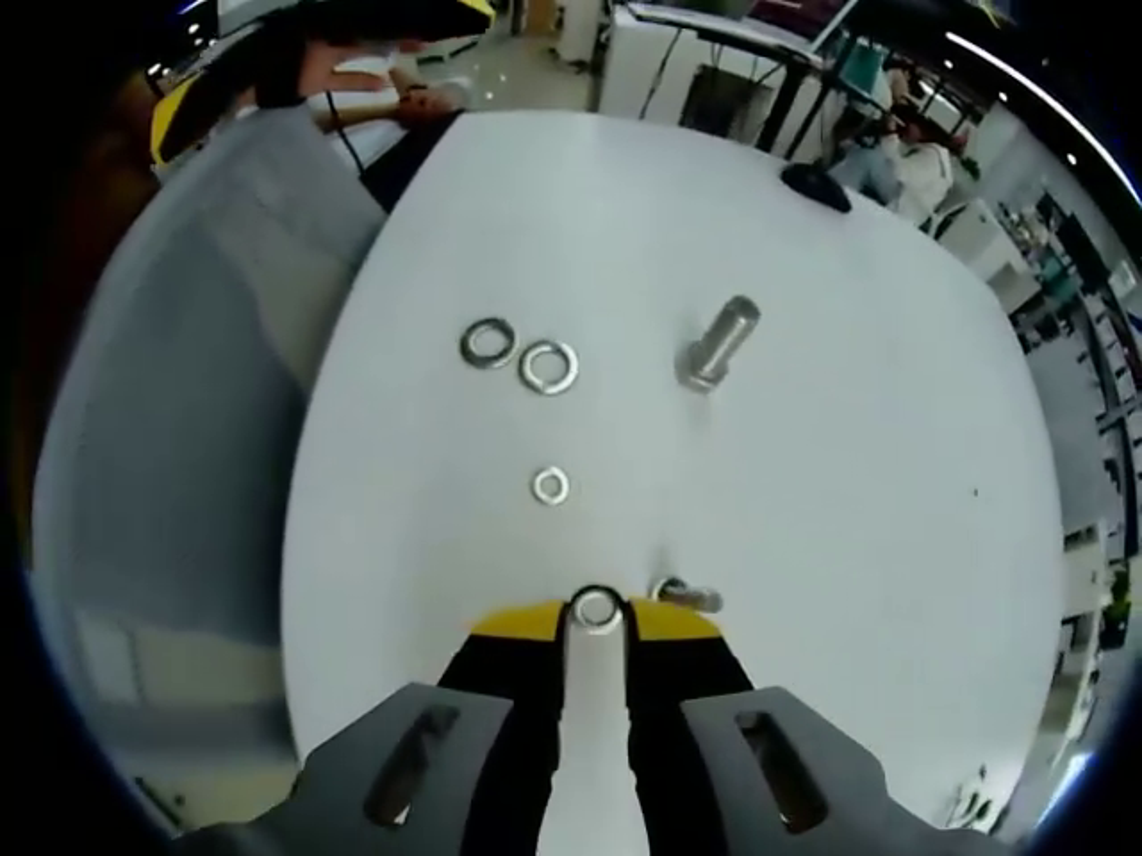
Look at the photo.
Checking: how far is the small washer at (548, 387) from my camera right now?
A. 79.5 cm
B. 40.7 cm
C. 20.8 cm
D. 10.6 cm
C
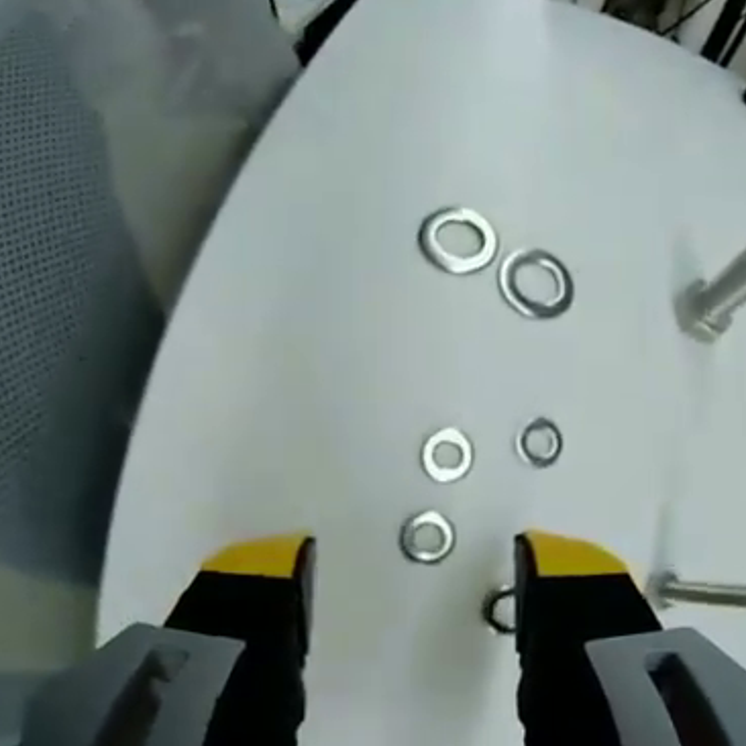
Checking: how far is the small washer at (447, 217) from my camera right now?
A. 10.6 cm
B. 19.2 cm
B
